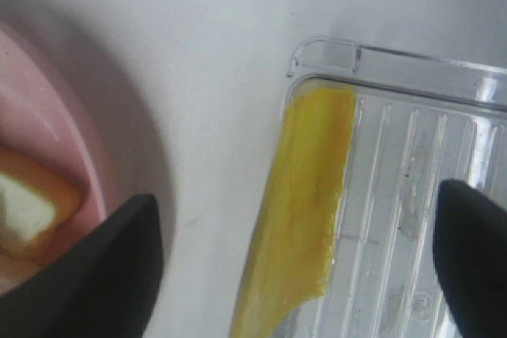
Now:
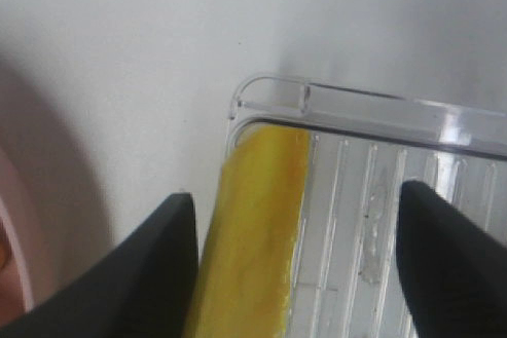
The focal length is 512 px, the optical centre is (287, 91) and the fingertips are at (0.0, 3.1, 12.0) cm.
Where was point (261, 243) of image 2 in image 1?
[310, 195]
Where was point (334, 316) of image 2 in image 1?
[374, 267]
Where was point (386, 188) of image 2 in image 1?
[425, 150]
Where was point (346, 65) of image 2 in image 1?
[394, 29]
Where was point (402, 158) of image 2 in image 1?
[442, 123]
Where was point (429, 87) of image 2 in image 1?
[471, 53]
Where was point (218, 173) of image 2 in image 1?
[275, 127]
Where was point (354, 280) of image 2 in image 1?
[393, 235]
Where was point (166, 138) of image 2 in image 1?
[224, 97]
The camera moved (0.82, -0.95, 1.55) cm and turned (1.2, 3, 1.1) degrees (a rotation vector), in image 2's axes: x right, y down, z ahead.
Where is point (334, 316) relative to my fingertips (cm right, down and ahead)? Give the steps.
In image 1: (374, 267)
Lens distortion: small
Without the rotation = (374, 267) rotated by (-1.2, -3, -1.1) degrees = (351, 276)
Parallax in y = 276 - 316 = -40 px
Pixels from centre = 276 - 91 = 185 px
Depth = (focal length × move down - pixels from centre × move ahead) / parallax = (512 × (-0.95) - 185 × 1.55) / (-40) = (-486.4 - 286.75) / (-40) = -773.15 / (-40) = 19.3 cm
Right of the camera = (x - centre x) × depth / focal length = (334 - 287) × 19.3 / 512 = 1.8 cm
Down from the camera = (y - centre y) × depth / focal length = (316 - 91) × 19.3 / 512 = 8.5 cm
From the fingertips = (right, down, depth) - fingertips = (1.8, 8.5, 19.3) - (0.0, 3.1, 12.0) = (1.8, 5.4, 7.3) cm
Between the fingers? no
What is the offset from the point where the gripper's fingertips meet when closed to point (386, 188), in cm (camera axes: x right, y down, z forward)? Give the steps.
In image 1: (425, 150)
Lens distortion: small
Without the rotation = (425, 150) rotated by (-1.2, -3, -1.1) degrees = (398, 158)
Parallax in y = 158 - 188 = -30 px
Pixels from centre = 158 - 91 = 67 px
Depth = (focal length × move down - pixels from centre × move ahead) / parallax = (512 × (-0.95) - 67 × 1.55) / (-30) = (-486.4 - 103.85) / (-30) = -590.25 / (-30) = 19.7 cm
Right of the camera = (x - centre x) × depth / focal length = (386 - 287) × 19.7 / 512 = 3.8 cm
Down from the camera = (y - centre y) × depth / focal length = (188 - 91) × 19.7 / 512 = 3.7 cm
From the fingertips = (right, down, depth) - fingertips = (3.8, 3.7, 19.7) - (0.0, 3.1, 12.0) = (3.8, 0.6, 7.7) cm
Between the fingers? no
